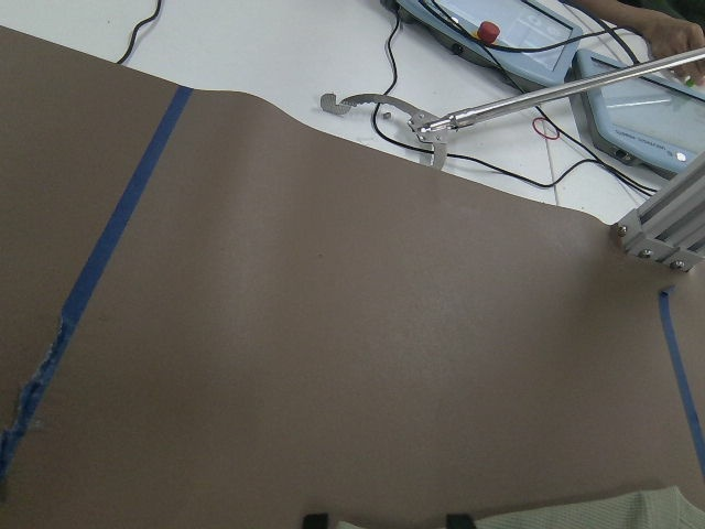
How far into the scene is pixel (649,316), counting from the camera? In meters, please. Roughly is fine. That's 0.39 meters.
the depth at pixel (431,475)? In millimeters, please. Maybe 273 millimeters.
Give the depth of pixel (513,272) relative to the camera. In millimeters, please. 376 millimeters or so.
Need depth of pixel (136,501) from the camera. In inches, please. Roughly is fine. It's 9 inches away.
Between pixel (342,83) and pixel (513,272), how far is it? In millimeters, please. Around 353 millimeters, point to point.
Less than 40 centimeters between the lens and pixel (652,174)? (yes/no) No
